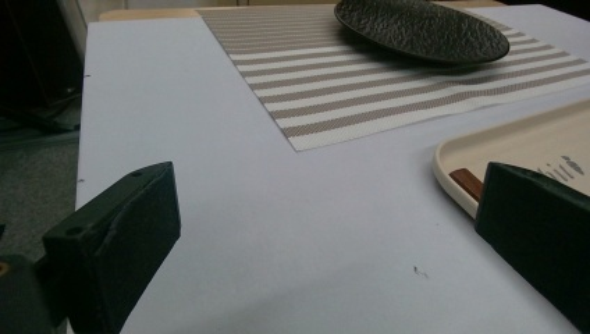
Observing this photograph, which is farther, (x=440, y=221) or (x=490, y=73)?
(x=490, y=73)

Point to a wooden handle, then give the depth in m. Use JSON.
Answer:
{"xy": [465, 183], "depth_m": 0.181}

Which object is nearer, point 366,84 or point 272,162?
point 272,162

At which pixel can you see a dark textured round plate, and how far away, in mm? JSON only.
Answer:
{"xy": [423, 28], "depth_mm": 391}

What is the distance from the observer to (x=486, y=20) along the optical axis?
0.498 metres

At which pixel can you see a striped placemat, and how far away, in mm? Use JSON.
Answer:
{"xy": [362, 91], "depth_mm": 275}

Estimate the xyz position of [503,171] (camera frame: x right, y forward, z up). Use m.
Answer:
(0.057, 0.083, -0.001)

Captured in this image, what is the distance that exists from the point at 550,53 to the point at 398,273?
1.460 feet

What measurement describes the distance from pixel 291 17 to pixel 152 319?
0.384m

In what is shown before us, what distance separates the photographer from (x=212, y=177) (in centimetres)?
18.3

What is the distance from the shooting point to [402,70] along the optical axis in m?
0.316

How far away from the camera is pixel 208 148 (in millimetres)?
201

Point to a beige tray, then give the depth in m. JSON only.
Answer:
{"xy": [529, 139], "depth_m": 0.244}

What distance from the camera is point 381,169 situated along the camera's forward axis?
0.204 m

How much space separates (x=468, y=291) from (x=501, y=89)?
252 millimetres

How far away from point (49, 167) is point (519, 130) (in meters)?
1.278

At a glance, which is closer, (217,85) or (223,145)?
(223,145)

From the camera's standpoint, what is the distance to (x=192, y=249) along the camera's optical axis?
0.148 m

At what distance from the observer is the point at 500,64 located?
1.177 feet

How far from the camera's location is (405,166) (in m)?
0.209

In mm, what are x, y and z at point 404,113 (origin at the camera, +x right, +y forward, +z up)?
(93, 257, 46)
